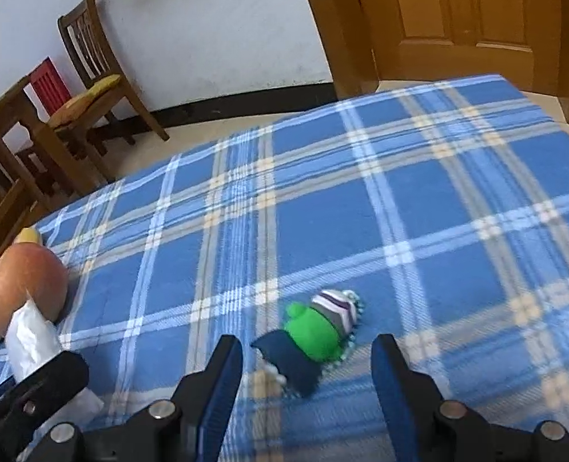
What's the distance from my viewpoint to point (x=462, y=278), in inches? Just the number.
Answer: 5.5
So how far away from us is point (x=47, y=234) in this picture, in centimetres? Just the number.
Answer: 31.4
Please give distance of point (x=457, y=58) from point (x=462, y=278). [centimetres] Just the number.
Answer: 135.5
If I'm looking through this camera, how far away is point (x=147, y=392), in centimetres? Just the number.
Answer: 15.3
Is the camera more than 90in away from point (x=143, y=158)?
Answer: no
